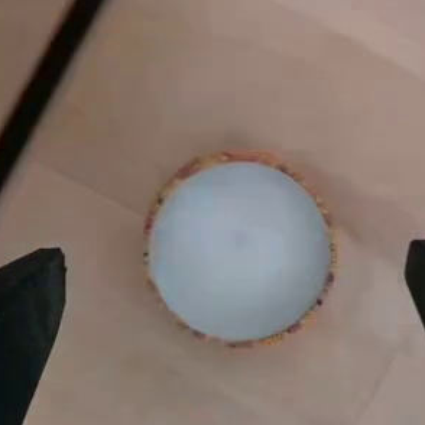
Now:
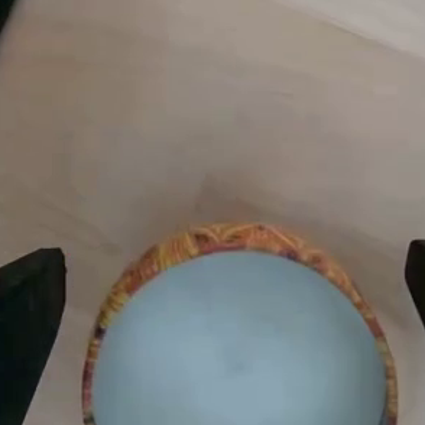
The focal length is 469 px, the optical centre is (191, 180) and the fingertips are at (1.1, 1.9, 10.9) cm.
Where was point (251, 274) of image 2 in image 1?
[256, 178]
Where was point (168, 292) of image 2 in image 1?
[205, 186]
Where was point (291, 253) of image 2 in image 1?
[282, 168]
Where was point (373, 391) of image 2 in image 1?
[321, 258]
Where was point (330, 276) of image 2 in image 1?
[304, 185]
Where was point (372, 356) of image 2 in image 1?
[323, 237]
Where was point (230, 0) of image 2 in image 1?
[259, 6]
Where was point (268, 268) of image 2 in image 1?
[266, 175]
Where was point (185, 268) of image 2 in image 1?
[217, 170]
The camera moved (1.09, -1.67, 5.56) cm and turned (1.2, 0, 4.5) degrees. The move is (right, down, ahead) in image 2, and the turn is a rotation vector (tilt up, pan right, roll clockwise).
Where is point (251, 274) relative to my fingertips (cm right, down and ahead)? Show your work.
Same point in image 1: (256, 178)
Lens distortion: small
With the camera's turn undone = (256, 178) rotated by (-1.2, 0, -4.5) degrees = (256, 183)
Shift in y = 183 - 274 = -91 px
Pixels from centre = 183 - 180 = 3 px
Depth = (focal length × move down - pixels from centre × move ahead) / shift = (469 × (-1.67) - 3 × 5.56) / (-91) = (-783.23 - 16.68) / (-91) = -799.91 / (-91) = 8.8 cm
Right of the camera = (x - centre x) × depth / focal length = (251 - 191) × 8.8 / 469 = 1.1 cm
Down from the camera = (y - centre y) × depth / focal length = (274 - 180) × 8.8 / 469 = 1.8 cm
From the fingertips = (right, down, depth) - fingertips = (1.1, 1.8, 8.8) - (1.1, 1.9, 10.9) = (0.0, -0.1, -2.1) cm
Is that point where the fingertips would close? yes
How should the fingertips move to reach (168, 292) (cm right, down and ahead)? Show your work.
Same point in image 1: (205, 186)
Lens distortion: small
With the camera's turn undone = (205, 186) rotated by (-1.2, 0, -4.5) degrees = (206, 195)
Shift in y = 195 - 292 = -97 px
Pixels from centre = 195 - 180 = 15 px
Depth = (focal length × move down - pixels from centre × move ahead) / shift = (469 × (-1.67) - 15 × 5.56) / (-97) = (-783.23 - 83.4) / (-97) = -866.63 / (-97) = 8.9 cm
Right of the camera = (x - centre x) × depth / focal length = (168 - 191) × 8.9 / 469 = -0.4 cm
Down from the camera = (y - centre y) × depth / focal length = (292 - 180) × 8.9 / 469 = 2.1 cm
From the fingertips = (right, down, depth) - fingertips = (-0.4, 2.1, 8.9) - (1.1, 1.9, 10.9) = (-1.5, 0.2, -2.0) cm
Is that point where the fingertips would close? yes
